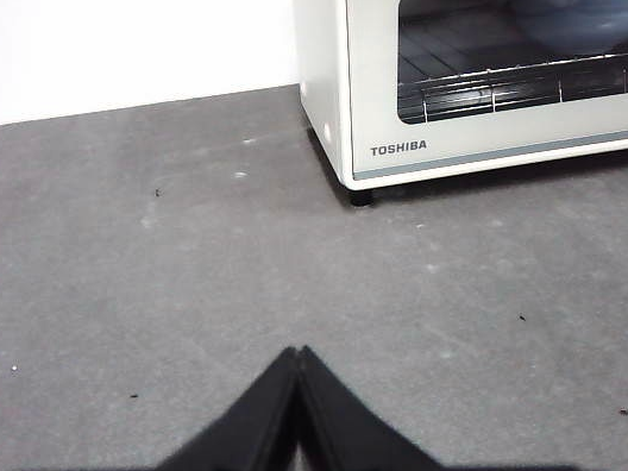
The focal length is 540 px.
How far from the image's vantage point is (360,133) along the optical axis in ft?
1.263

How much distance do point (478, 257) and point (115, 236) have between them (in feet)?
0.887

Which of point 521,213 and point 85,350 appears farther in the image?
point 521,213

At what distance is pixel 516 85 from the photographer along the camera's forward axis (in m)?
0.393

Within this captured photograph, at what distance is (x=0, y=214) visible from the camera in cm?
46.4

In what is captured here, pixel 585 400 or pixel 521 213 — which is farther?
pixel 521 213

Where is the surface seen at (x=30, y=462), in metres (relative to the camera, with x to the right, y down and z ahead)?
(-0.133, 0.106, 0.247)

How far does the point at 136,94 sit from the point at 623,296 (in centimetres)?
58.4

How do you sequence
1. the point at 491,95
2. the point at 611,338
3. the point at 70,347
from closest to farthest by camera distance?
1. the point at 611,338
2. the point at 70,347
3. the point at 491,95

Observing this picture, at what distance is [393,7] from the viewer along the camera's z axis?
343 millimetres

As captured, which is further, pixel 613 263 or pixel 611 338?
pixel 613 263

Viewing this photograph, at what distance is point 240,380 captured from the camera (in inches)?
11.12

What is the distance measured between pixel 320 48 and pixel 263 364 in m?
0.242

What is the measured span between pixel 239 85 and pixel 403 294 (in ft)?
1.521

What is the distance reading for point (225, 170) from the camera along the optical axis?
51.0cm

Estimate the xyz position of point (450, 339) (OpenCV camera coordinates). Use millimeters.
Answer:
(75, 57, 299)

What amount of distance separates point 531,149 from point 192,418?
31.3 cm

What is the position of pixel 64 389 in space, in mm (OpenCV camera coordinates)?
(-134, 83, 285)

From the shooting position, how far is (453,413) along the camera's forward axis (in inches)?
10.08

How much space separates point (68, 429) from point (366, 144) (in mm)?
261

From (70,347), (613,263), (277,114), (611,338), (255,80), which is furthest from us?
(255,80)

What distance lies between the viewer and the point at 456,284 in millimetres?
339

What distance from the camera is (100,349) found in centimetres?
31.0
